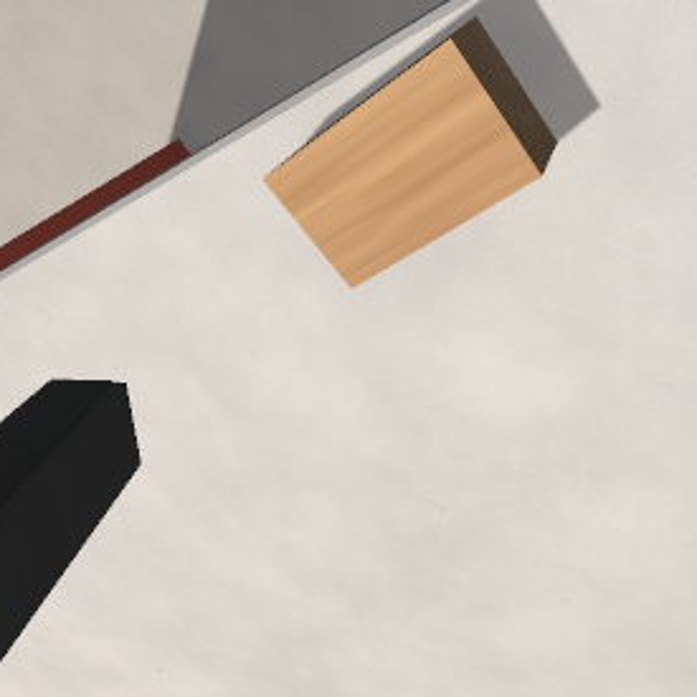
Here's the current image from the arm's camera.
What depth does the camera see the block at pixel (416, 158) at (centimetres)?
15.6 centimetres, roughly.

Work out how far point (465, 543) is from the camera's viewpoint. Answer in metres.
I'd estimate 0.244 metres.

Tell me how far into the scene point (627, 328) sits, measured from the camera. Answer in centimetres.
The depth is 18.1 centimetres.

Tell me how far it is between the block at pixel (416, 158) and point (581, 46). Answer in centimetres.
Around 4.0 centimetres, point to point.

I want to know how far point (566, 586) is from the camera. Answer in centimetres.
Maybe 23.8 centimetres.

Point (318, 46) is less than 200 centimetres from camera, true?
Yes

